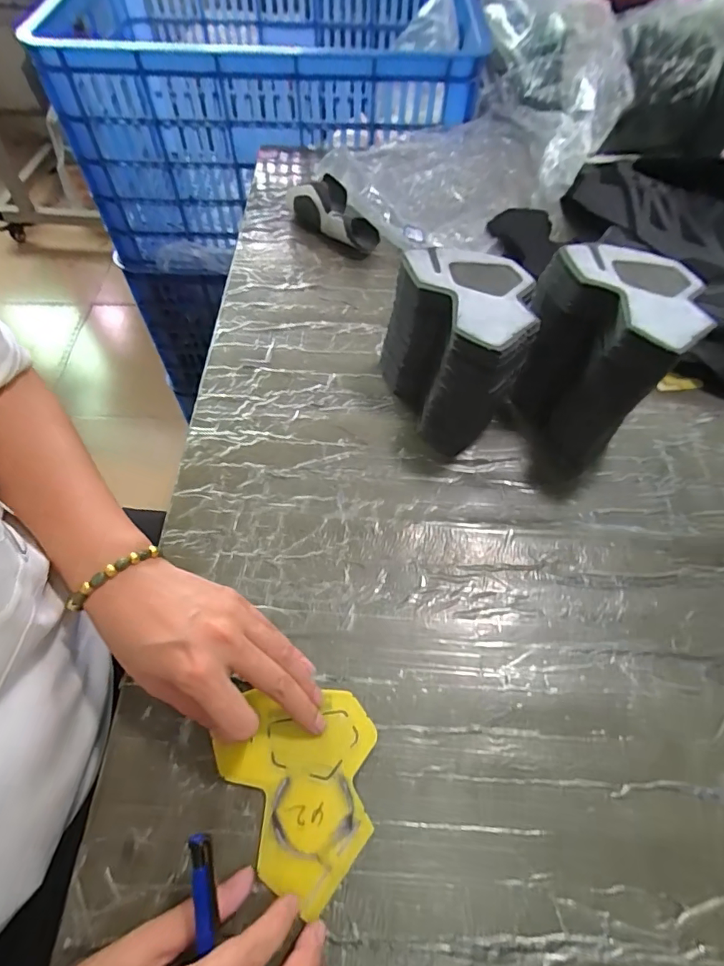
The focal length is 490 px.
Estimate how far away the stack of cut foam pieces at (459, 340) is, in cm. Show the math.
Endpoints: (451, 249), (451, 459)
Physical size ≈ 17.9 cm
Apparent size = 459 - 249 = 210 px
Distance from the camera = focal length * physical size / apparent size = 490 * 17.9 / 210 = 41.8 cm
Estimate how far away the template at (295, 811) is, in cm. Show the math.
Endpoints: (323, 690), (323, 911)
Physical size ≈ 13.9 cm
Apparent size = 911 - 690 = 221 px
Distance from the camera = focal length * physical size / apparent size = 490 * 13.9 / 221 = 30.8 cm
